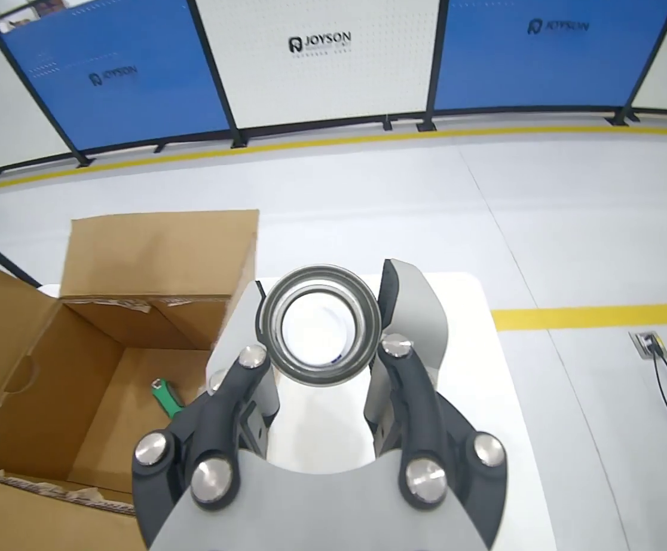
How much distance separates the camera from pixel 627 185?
63.95 inches

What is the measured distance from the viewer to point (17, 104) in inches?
78.17

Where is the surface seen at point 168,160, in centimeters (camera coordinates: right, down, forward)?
(-134.9, -89.9, 225.2)

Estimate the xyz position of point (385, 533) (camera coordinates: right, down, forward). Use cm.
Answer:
(0.9, 4.8, 5.2)

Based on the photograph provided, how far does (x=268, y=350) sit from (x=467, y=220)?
1.643m

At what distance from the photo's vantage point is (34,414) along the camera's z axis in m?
0.358

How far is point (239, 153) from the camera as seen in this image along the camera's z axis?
2.208 metres

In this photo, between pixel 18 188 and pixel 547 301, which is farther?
pixel 18 188

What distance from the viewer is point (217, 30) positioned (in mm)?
1746

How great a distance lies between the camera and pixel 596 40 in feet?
5.406

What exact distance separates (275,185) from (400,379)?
1.972 meters

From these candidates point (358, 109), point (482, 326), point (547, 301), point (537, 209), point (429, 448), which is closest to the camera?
point (429, 448)

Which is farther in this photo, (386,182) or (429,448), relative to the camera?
(386,182)

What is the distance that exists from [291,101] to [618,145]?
237.3 centimetres

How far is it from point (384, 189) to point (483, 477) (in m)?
1.814

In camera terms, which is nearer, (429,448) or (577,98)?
(429,448)

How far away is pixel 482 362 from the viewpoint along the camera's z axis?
44.3 centimetres

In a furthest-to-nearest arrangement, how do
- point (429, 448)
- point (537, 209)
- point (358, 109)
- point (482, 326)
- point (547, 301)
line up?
1. point (358, 109)
2. point (537, 209)
3. point (547, 301)
4. point (482, 326)
5. point (429, 448)

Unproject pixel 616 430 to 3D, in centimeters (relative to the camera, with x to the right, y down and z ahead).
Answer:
(90.4, 49.8, 87.0)

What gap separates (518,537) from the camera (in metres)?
0.319

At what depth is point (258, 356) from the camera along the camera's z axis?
88 mm

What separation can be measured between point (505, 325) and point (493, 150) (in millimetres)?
1382

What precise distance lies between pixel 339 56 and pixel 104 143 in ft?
6.782
